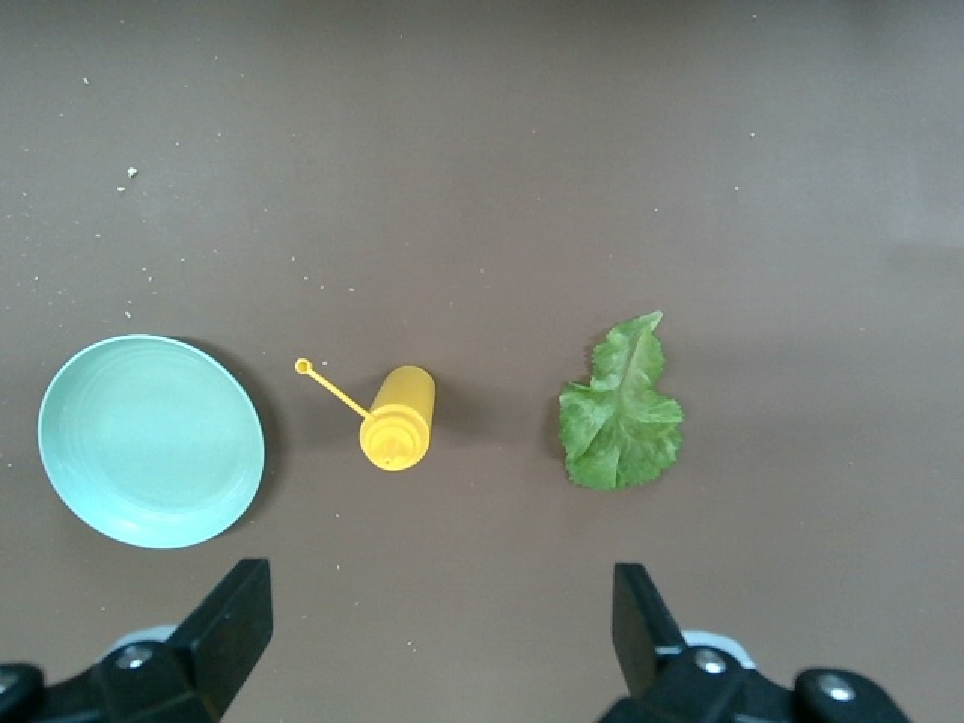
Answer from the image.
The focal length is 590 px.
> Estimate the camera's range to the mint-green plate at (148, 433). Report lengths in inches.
20.9
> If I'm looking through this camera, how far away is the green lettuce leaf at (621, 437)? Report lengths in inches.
21.0
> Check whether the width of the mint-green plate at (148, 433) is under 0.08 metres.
no
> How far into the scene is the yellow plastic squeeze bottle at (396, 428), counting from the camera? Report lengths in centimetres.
38.1
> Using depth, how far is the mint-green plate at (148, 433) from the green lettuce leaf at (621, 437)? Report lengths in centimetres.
43.4
